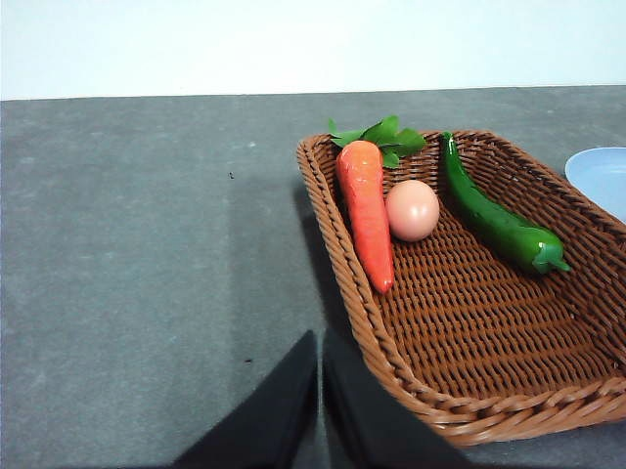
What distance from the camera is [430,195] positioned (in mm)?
347

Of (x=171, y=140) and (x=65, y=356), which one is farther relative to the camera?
(x=171, y=140)

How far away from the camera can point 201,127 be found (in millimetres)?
588

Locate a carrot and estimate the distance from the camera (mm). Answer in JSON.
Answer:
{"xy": [367, 210], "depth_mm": 330}

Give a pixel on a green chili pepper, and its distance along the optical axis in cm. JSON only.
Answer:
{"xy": [494, 220], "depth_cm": 34.2}

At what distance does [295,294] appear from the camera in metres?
0.32

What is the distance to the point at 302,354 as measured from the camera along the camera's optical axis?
4.12 inches

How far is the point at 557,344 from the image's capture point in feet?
0.90

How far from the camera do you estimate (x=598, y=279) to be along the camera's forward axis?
288 millimetres

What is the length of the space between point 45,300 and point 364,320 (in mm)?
231

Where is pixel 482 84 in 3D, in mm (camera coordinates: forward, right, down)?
(791, 287, -267)

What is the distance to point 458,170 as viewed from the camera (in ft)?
1.30

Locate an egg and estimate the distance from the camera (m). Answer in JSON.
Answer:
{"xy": [411, 210], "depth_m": 0.335}

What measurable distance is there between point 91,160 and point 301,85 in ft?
1.17

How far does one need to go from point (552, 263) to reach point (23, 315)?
0.35 m

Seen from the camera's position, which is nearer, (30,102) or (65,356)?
(65,356)

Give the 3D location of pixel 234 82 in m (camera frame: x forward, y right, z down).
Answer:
(0.697, -0.135, -0.239)

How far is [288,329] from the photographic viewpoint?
11.47 inches

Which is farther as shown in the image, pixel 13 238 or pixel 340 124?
pixel 340 124

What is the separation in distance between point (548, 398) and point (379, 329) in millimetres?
72
